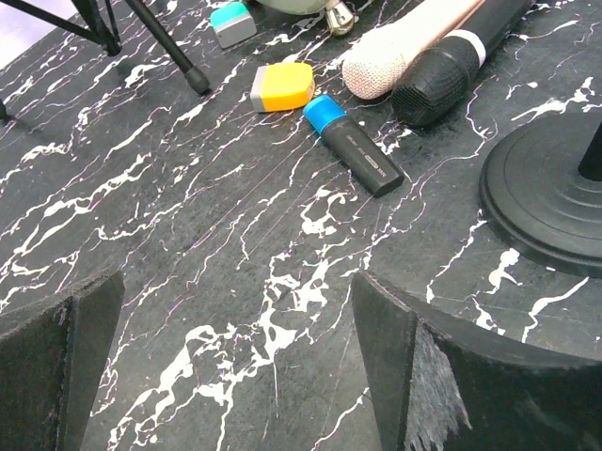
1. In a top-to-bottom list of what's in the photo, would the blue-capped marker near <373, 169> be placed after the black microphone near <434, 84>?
yes
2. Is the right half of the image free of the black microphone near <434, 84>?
no
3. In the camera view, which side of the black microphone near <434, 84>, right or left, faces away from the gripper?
right
